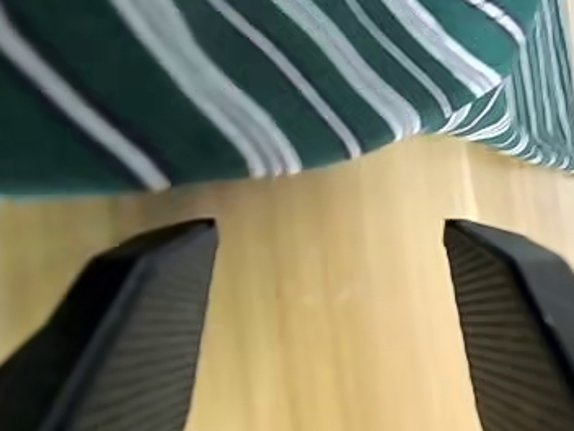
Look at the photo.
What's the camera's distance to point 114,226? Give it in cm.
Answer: Roughly 11.1 centimetres.
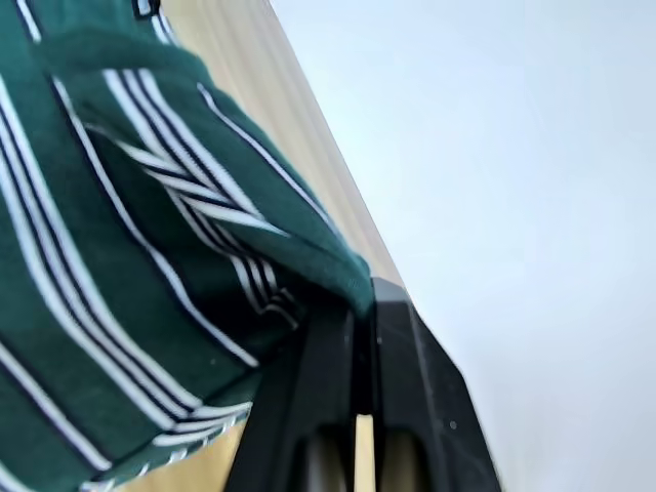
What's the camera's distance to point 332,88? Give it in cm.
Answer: Roughly 68.0 centimetres.
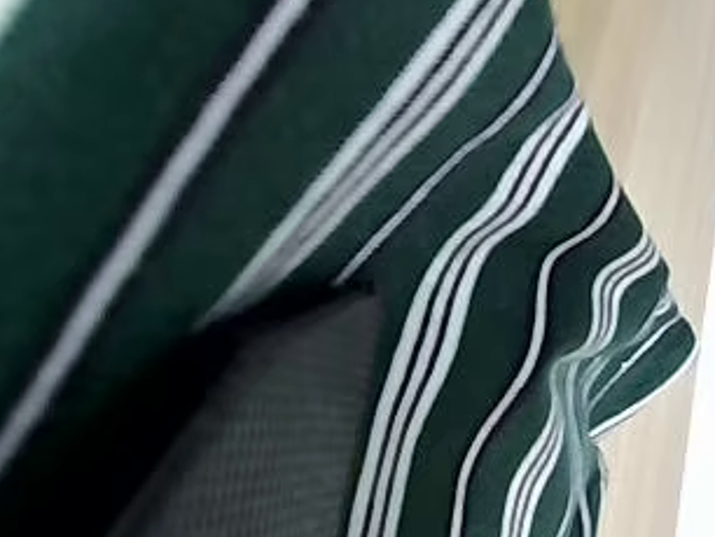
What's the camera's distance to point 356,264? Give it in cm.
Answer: Roughly 9.9 centimetres.
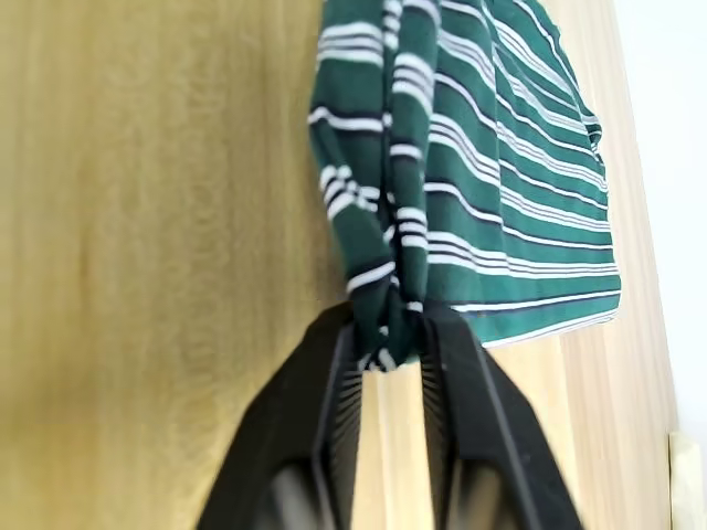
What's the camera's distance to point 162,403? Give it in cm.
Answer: Roughly 9.0 centimetres.
